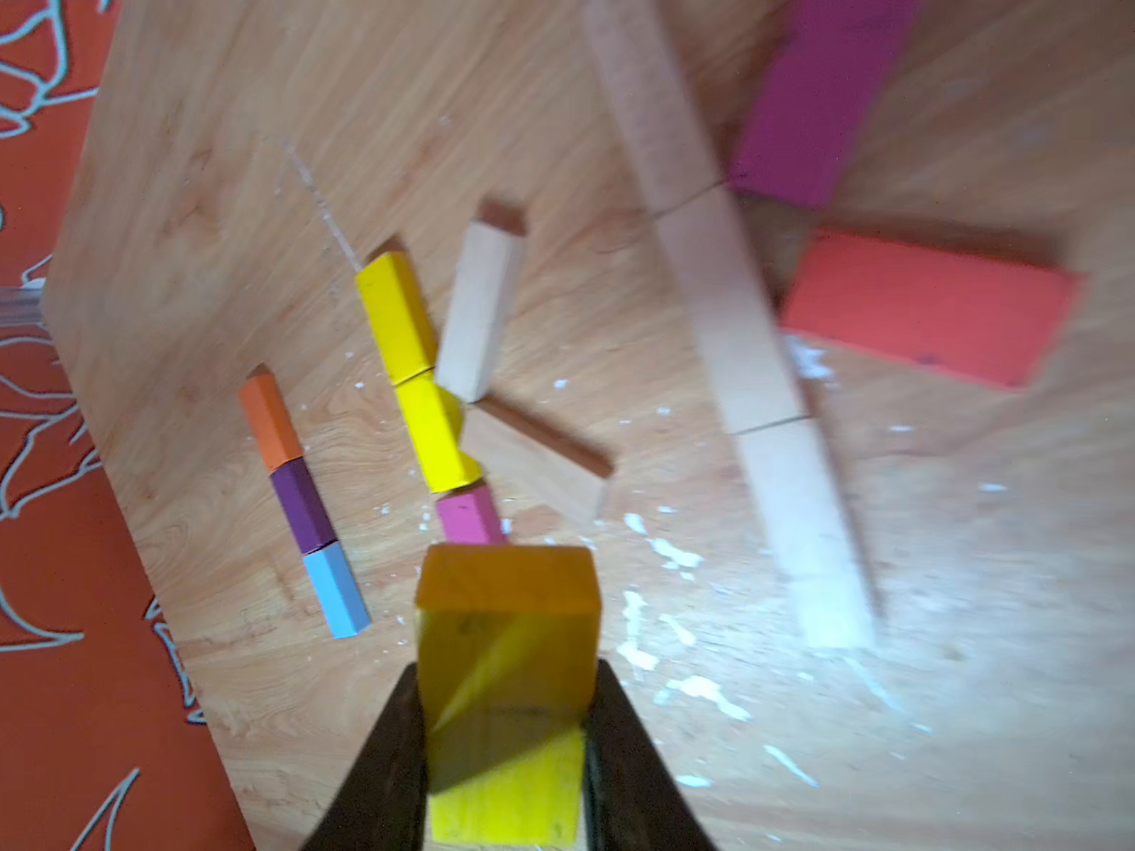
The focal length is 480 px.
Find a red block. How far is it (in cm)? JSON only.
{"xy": [960, 314], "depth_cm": 12.9}
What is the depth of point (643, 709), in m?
0.23
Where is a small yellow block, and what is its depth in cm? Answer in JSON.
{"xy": [431, 412], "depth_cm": 24.9}
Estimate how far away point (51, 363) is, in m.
0.63
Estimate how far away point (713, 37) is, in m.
0.16
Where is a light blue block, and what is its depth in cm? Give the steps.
Location: (327, 565)
Edges: (320, 549), (354, 634)
Size in pixels = √((354 - 320)² + (634 - 549)²) = 92 px
Actual size ≈ 6.1 cm
Distance from the camera = focal length × actual size / size in pixels = 480 × 6.1 / 92 = 31.8 cm
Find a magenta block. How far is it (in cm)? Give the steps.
Location: (843, 48)
Edges: (770, 70), (867, 111)
Size in pixels = √((867 - 770)² + (111 - 70)²) = 105 px
Actual size ≈ 2.9 cm
Distance from the camera = focal length × actual size / size in pixels = 480 × 2.9 / 105 = 13.3 cm
